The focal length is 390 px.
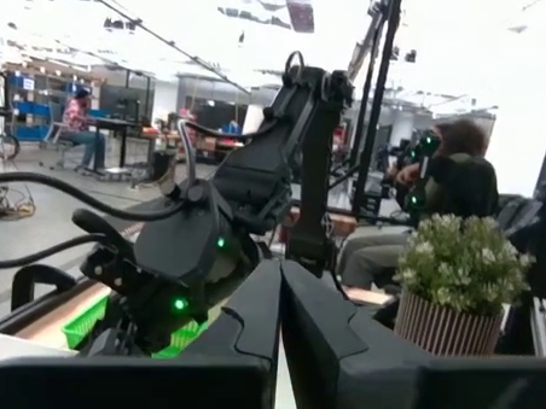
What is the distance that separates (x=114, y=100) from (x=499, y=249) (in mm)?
5284

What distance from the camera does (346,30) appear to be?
182.07 inches

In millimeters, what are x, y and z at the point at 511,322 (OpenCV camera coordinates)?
(404, 201, 681)

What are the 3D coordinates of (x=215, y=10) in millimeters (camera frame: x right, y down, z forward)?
(-708, -2380, 4777)

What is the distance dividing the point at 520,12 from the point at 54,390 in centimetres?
500.1

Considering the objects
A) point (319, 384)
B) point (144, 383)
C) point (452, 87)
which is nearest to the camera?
point (144, 383)

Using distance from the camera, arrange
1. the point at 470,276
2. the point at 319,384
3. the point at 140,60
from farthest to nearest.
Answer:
the point at 140,60, the point at 470,276, the point at 319,384

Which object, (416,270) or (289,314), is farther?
(416,270)

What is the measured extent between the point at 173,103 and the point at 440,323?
5082 mm

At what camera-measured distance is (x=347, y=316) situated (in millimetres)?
72

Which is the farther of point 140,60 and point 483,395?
point 140,60

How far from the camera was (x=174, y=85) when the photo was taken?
16.700ft

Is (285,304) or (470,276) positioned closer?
(285,304)

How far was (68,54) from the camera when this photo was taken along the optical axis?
5.07m

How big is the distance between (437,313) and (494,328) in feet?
0.26

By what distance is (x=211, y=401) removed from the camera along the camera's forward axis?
0.03 meters

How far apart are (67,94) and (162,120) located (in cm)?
125.8

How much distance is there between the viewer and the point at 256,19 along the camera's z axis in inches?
187.37

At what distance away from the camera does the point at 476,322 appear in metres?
0.53

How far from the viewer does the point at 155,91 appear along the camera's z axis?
512.6 cm

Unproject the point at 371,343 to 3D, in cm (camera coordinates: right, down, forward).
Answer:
(1.5, 2.2, 6.2)

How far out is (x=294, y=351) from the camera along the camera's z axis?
0.09 meters

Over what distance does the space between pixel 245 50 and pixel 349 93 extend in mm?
4662
